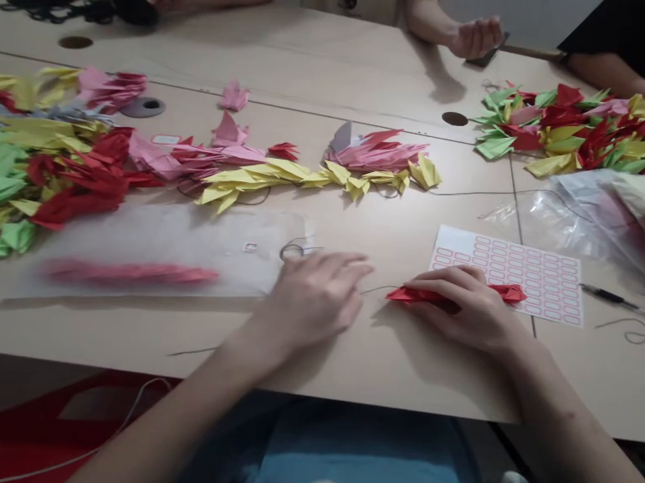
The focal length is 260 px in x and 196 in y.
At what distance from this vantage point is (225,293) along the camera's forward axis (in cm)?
28.9

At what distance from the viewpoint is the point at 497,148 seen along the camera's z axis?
0.409 meters

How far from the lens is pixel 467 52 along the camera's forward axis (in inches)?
18.05

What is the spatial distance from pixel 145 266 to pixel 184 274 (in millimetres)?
40

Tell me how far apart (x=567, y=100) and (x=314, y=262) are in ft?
2.039

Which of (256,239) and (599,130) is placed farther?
(599,130)

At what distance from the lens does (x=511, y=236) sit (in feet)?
1.139

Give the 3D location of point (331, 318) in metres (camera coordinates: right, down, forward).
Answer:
(0.009, 0.083, 0.220)

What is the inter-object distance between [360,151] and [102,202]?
1.074 feet

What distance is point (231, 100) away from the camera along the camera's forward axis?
0.429 metres

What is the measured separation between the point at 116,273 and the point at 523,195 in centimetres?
54.9

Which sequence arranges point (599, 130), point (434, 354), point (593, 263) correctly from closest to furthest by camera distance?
point (434, 354), point (593, 263), point (599, 130)

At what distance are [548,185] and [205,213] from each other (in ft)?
1.739

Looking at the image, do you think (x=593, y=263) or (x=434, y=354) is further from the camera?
(x=593, y=263)

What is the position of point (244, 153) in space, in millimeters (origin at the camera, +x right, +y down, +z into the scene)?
(-106, -163, 375)

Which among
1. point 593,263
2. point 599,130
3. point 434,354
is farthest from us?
point 599,130

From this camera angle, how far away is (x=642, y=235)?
0.331 metres

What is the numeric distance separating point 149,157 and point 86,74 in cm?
25.6

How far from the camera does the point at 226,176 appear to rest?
0.333 metres

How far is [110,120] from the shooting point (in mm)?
377

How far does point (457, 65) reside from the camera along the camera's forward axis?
563 millimetres

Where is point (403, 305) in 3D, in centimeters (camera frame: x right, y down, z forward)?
(9.1, 9.4, 28.6)
